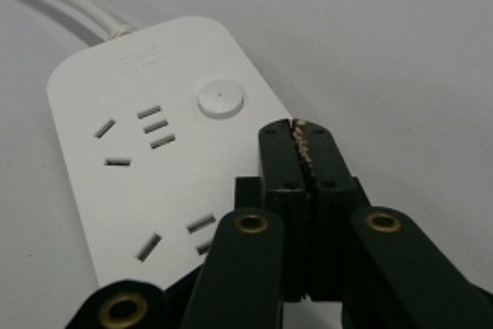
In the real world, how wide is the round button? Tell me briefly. Roughly 1.4 cm.
